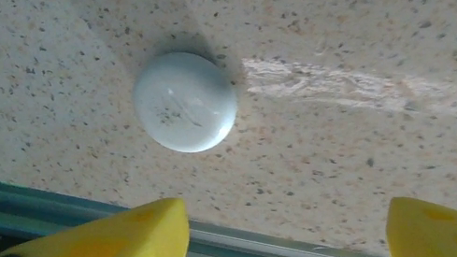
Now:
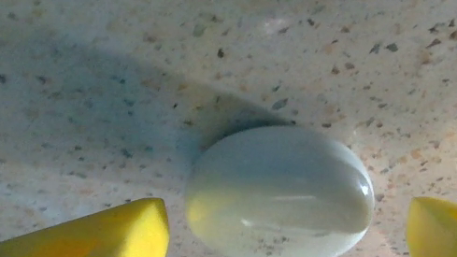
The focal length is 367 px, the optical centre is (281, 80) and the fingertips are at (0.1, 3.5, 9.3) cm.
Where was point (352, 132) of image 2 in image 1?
[241, 95]
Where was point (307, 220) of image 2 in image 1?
[197, 111]
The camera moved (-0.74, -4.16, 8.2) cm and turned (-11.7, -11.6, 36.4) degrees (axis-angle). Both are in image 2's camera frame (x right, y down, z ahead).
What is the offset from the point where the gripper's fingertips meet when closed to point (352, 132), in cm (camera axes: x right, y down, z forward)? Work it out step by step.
In image 1: (241, 95)
Lens distortion: small
Corrected for the turn = (241, 95) rotated by (11.7, 11.6, -36.4) degrees = (304, 22)
Disparity in y = 22 - 132 = -110 px
Pixels from centre = 22 - 80 = -58 px
Depth = (focal length · move down - pixels from centre · move ahead) / disparity = (367 · (-4.16) - (-58) · 8.2) / (-110) = (-1526.72 - (-475.6)) / (-110) = -1051.12 / (-110) = 9.6 cm
Right of the camera = (x - centre x) · depth / focal length = (352 - 281) · 9.6 / 367 = 1.9 cm
Down from the camera = (y - centre y) · depth / focal length = (132 - 80) · 9.6 / 367 = 1.4 cm
Offset = (right, down, depth) - fingertips = (1.9, 1.4, 9.6) - (0.1, 3.5, 9.3) = (1.8, -2.1, 0.3) cm
If I closed now, would that point be between the fingertips? maybe
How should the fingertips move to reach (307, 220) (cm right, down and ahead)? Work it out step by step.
In image 1: (197, 111)
Lens distortion: small
Corrected for the turn = (197, 111) rotated by (11.7, 11.6, -36.4) degrees = (279, 61)
Disparity in y = 61 - 220 = -159 px
Pixels from centre = 61 - 80 = -19 px
Depth = (focal length · move down - pixels from centre · move ahead) / disparity = (367 · (-4.16) - (-19) · 8.2) / (-159) = (-1526.72 - (-155.8)) / (-159) = -1370.92 / (-159) = 8.6 cm
Right of the camera = (x - centre x) · depth / focal length = (307 - 281) · 8.6 / 367 = 0.6 cm
Down from the camera = (y - centre y) · depth / focal length = (220 - 80) · 8.6 / 367 = 3.3 cm
Offset = (right, down, depth) - fingertips = (0.6, 3.3, 8.6) - (0.1, 3.5, 9.3) = (0.5, -0.2, -0.7) cm
If I closed now, would that point be between the fingertips? yes
